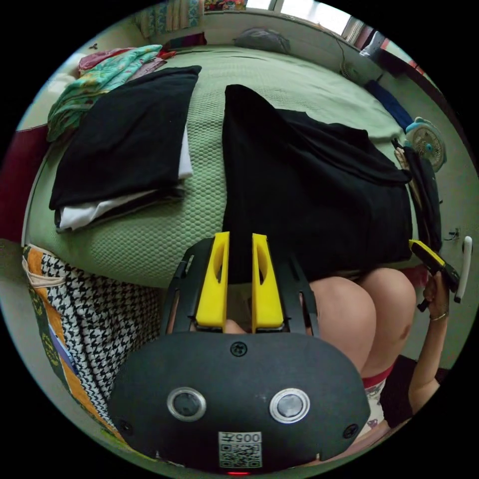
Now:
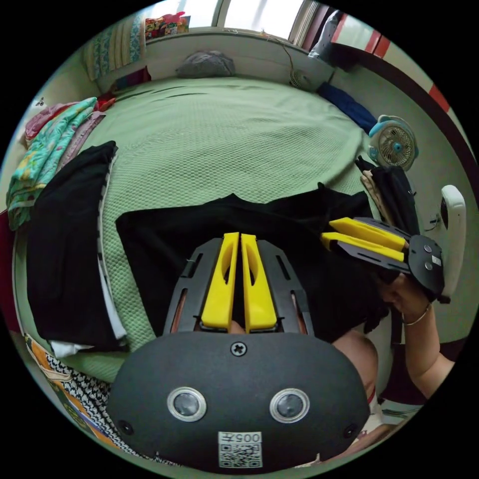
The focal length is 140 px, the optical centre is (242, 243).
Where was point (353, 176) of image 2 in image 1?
[388, 148]
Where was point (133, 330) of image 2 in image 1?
[197, 180]
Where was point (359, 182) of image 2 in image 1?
[392, 154]
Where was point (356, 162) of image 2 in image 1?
[392, 141]
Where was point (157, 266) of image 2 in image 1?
[243, 132]
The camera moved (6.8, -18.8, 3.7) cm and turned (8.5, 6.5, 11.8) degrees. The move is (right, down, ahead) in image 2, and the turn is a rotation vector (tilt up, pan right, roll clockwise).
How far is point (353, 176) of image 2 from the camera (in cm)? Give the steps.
Match in image 1: (388, 148)
Lens distortion: too large to triangulate
Depth: about 33.1 cm
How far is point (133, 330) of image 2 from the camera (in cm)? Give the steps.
Match in image 1: (197, 180)
Lens distortion: too large to triangulate
Depth: about 15.8 cm
